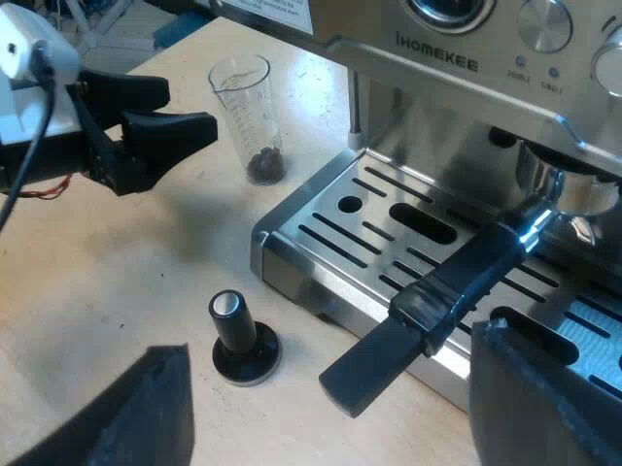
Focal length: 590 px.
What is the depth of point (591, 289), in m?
0.384
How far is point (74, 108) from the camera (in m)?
0.399
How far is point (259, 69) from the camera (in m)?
0.516
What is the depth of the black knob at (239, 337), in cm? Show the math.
Real size ≈ 4.3 cm
Edge pixels: (213, 361), (257, 322)
Size in pixels = √((257 - 213)² + (361 - 322)²) = 59 px
Depth = focal length × real size / size in pixels = 590 × 4.3 / 59 = 43.0 cm
